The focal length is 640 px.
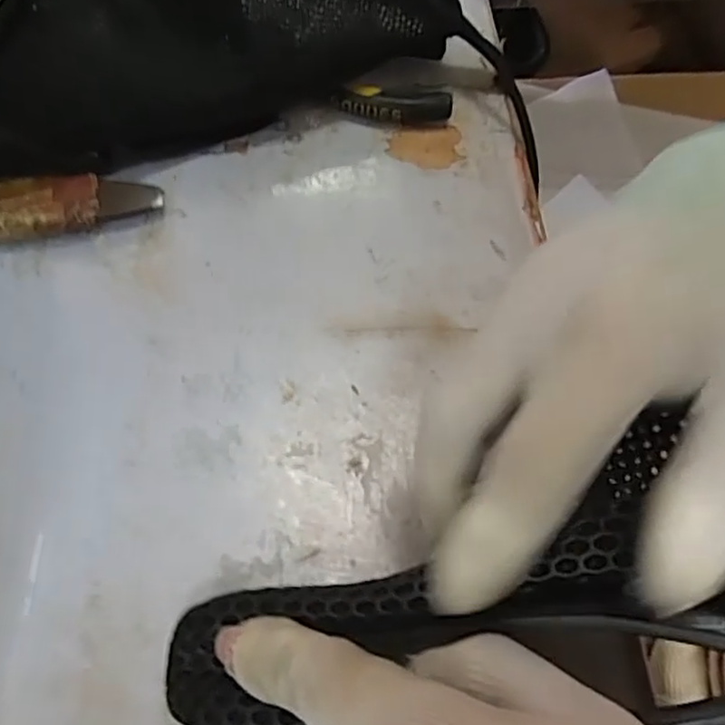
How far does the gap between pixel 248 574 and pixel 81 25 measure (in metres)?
0.287

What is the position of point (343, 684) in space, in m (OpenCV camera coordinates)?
(-0.006, 0.083, 0.177)

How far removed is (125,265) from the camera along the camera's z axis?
12.23 inches

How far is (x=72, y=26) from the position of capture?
315 millimetres

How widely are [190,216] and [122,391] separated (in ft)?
0.334

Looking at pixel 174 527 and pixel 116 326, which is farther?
pixel 116 326

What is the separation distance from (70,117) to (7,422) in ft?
0.571

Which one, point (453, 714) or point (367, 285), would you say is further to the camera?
point (367, 285)

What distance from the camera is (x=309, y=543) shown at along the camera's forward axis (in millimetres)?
259

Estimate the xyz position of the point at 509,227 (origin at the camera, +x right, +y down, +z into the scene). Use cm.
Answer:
(7.6, -7.1, 34.0)

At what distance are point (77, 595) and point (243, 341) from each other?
0.405ft

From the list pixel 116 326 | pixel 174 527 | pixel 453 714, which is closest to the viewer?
pixel 453 714

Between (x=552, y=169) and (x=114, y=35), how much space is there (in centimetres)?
72.4

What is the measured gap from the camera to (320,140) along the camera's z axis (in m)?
0.357

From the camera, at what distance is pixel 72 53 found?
32.1cm

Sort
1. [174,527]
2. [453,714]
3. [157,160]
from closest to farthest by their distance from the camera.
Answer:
[453,714] < [174,527] < [157,160]

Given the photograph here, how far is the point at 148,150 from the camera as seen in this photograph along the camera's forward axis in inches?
13.25

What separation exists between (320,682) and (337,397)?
0.421 feet

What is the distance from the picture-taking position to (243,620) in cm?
21.7

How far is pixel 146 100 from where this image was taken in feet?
1.103

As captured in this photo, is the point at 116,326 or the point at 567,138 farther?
the point at 567,138

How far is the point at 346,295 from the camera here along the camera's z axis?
315mm

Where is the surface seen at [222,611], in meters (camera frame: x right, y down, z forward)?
(-0.048, 0.083, 0.223)
